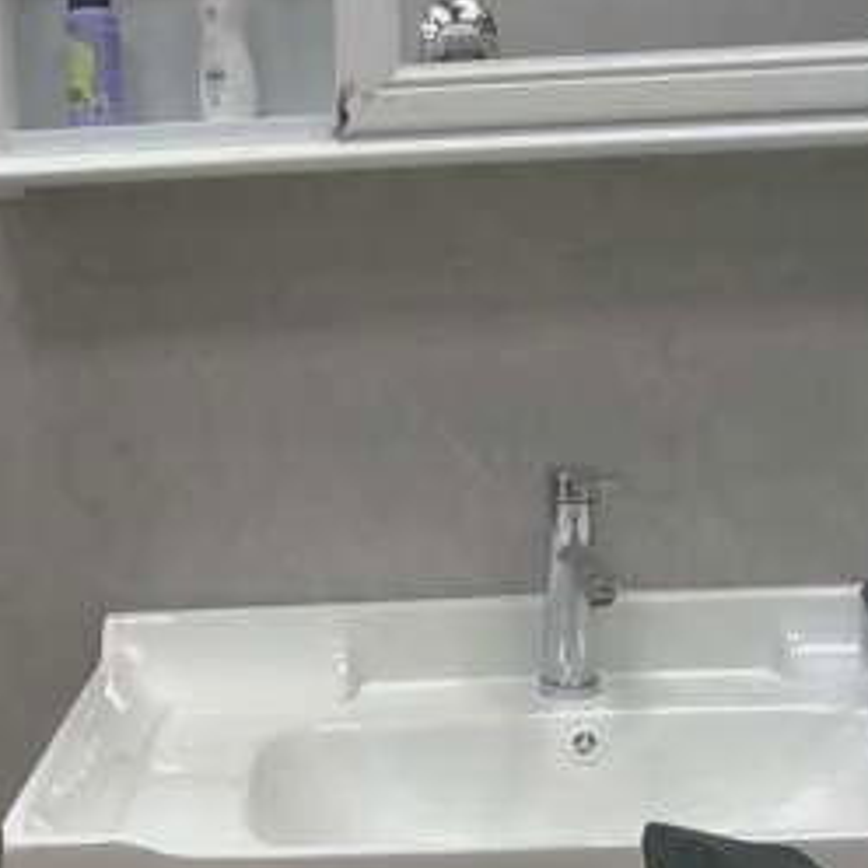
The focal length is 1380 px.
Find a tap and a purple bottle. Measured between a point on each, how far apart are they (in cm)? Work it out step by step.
Tap: pixel (579, 586), depth ≈ 111.3 cm
Purple bottle: pixel (96, 29), depth ≈ 107.1 cm
Gap in the image plane ≈ 58.2 cm
Depth gap = 111.3 − 107.1 = 4.2 cm
Distance = √(gap in the image plane² + depth gap²) = √(58.2² + 4.2²) = 58.4 cm
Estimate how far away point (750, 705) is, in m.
1.094
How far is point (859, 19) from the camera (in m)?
1.041
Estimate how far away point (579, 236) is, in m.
1.150
